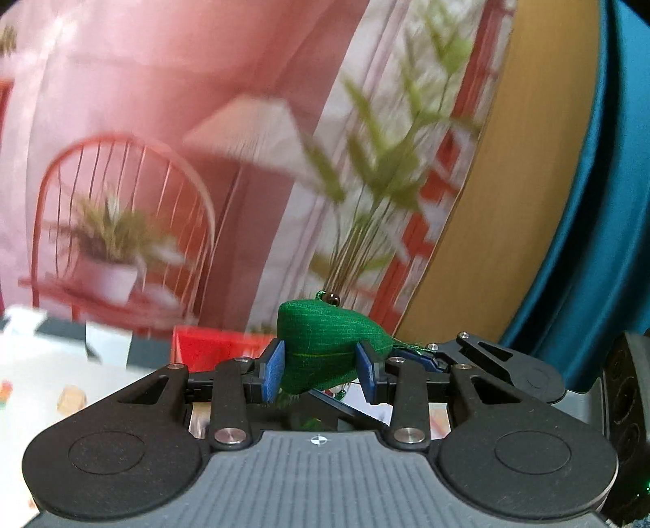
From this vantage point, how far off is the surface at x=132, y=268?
Approximately 0.510 m

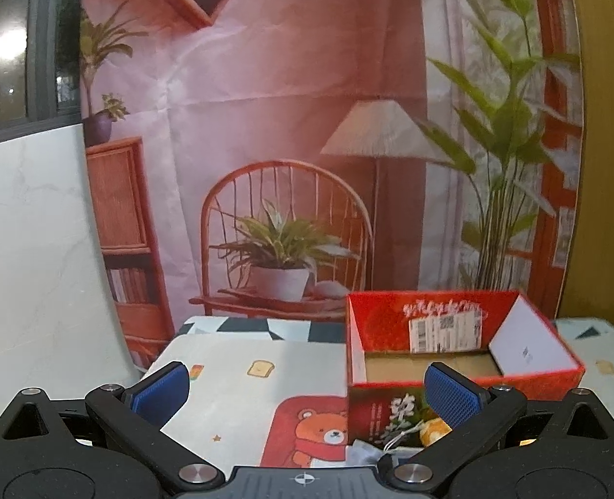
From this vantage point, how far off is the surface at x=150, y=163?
Approximately 0.789 m

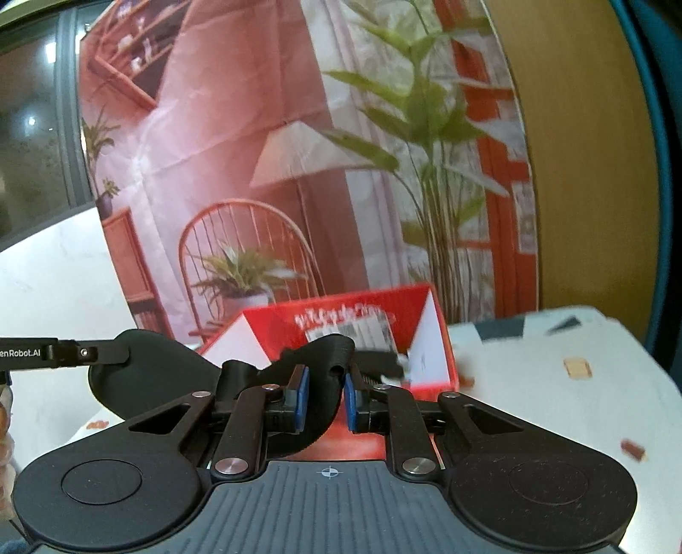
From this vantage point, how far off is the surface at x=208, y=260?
Approximately 0.825 m

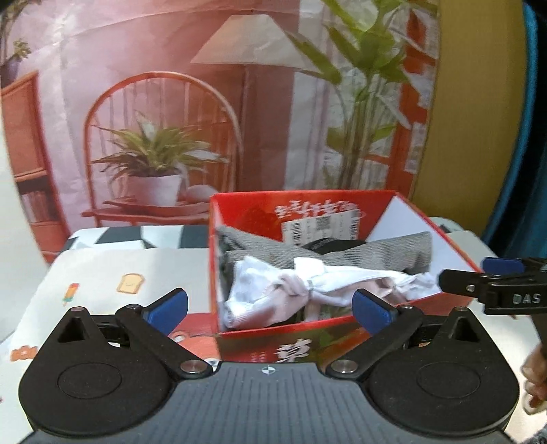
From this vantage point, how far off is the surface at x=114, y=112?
Approximately 0.454 m

